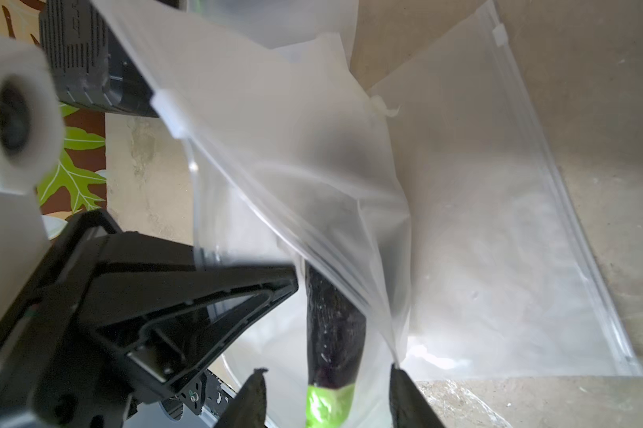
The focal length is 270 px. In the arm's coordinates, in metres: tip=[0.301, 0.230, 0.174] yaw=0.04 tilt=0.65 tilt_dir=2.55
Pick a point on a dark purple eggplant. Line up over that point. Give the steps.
Dark purple eggplant: pixel (333, 325)
Spot straight below the gripper: (424, 281)
Offset right in the image: about -0.012 m
Offset up in the image: about 0.010 m, ignoring height (the point only appears below the landing spot because of the viewpoint)
Image right, in the arm's axes = (cos(yaw), sin(yaw)) = (cos(0.04), sin(0.04)) = (0.999, 0.040)
Image up, in the arm's axes = (-sin(yaw), cos(yaw)) = (-0.040, 0.999)
Move = offset right * image right + offset up * image up = -0.012 * (0.999, 0.040) + 0.010 * (-0.040, 0.999) = (-0.012, 0.010) m
Goal = tip + move = (0.301, 0.230) + (-0.012, 0.010) = (0.289, 0.240) m
Length of the move = sqrt((-0.012)^2 + 0.010^2) = 0.016 m
Lined up before moving (within 0.02 m)? 0.016 < 0.02, so yes
